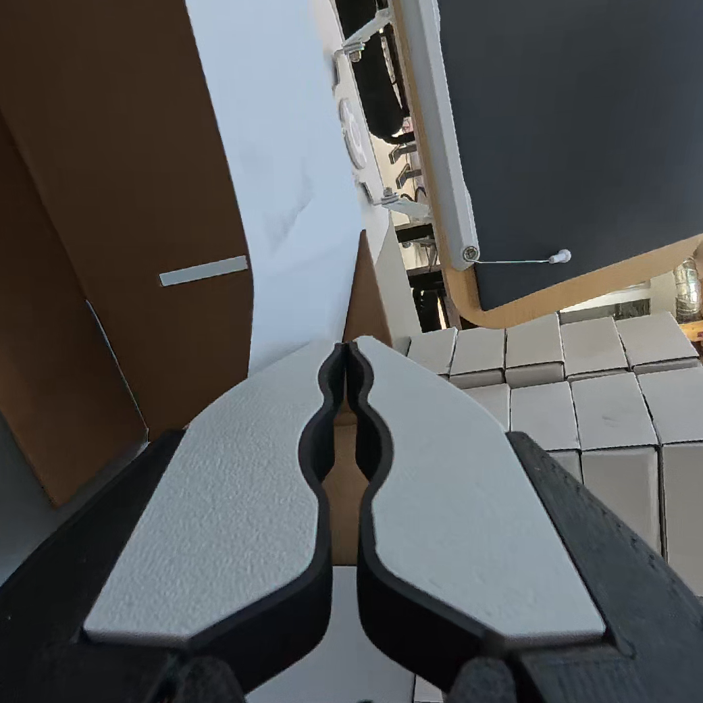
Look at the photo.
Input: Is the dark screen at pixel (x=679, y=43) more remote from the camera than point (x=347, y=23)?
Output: no
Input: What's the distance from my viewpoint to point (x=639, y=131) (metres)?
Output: It's about 0.423 metres away.
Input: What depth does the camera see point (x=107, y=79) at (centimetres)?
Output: I'd say 13.9 centimetres.
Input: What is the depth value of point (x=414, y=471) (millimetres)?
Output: It's 86 millimetres away.
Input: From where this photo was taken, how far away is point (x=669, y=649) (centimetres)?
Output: About 6.2 centimetres.
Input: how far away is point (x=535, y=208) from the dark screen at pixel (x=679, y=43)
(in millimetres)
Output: Somewhere around 152 millimetres.
